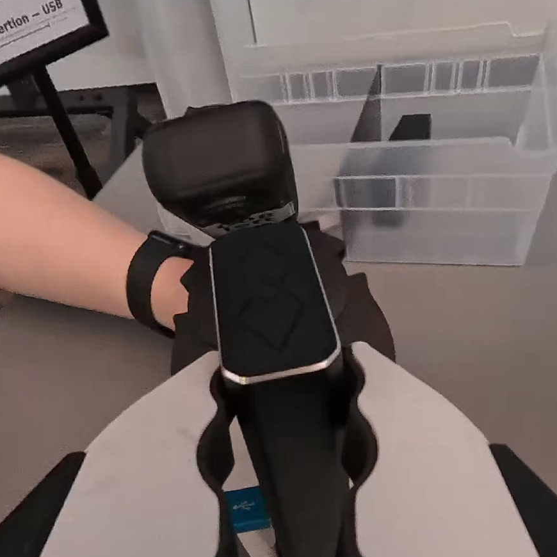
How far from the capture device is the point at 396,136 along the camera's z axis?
47.2cm

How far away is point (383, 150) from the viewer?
35.2 cm

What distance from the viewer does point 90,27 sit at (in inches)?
36.54

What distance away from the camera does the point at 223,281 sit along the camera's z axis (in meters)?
0.116

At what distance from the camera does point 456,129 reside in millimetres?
531
